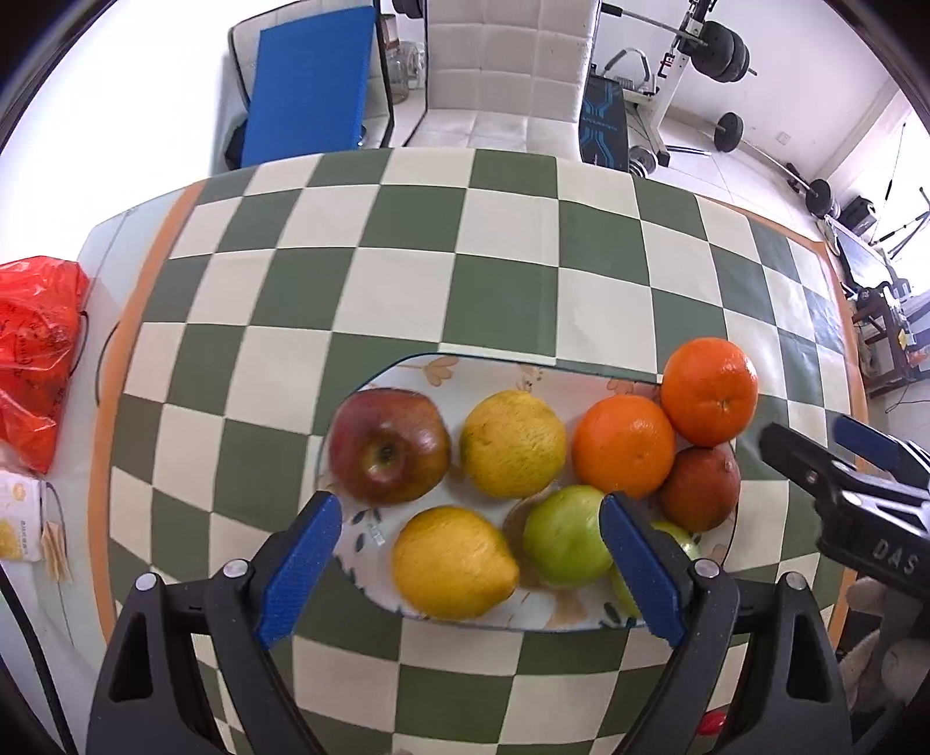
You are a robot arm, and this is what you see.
### If a person described the smooth red apple at (x=390, y=453) as being to the left of the waxy green apple at (x=567, y=543) here, did they get it right?
Yes

### Suppose the waxy green apple at (x=567, y=543) leans over sideways onto the smooth red apple at (x=390, y=453). Which side of the waxy green apple at (x=567, y=543) should be propped, right or left, camera's view?
Left

